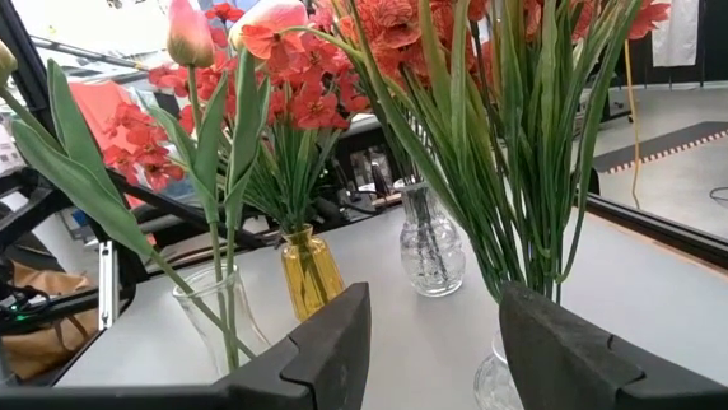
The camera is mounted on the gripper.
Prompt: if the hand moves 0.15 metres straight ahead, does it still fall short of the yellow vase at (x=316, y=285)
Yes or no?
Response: yes

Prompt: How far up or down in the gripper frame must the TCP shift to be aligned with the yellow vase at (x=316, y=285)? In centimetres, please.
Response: down 17.1 centimetres

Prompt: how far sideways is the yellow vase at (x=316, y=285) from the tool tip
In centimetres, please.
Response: left 10.3 centimetres

